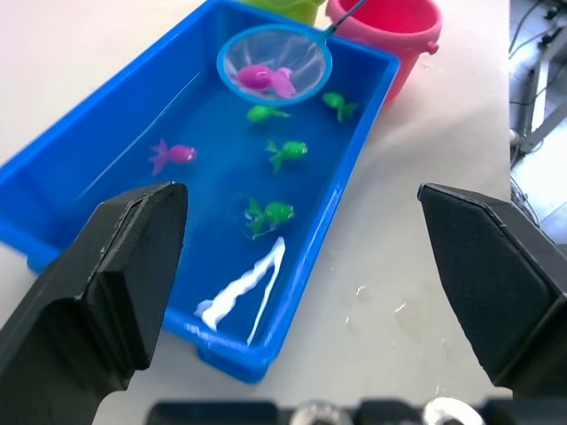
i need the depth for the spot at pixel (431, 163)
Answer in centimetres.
37.0 centimetres
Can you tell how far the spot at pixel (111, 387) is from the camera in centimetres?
6.7 centimetres
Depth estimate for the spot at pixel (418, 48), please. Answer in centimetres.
33.5 centimetres
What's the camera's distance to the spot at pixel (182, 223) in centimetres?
9.6 centimetres
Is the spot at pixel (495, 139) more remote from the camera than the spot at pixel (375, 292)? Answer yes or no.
yes
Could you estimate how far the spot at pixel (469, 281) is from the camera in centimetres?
7.8 centimetres
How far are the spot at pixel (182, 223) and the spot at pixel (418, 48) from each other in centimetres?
33.0 centimetres
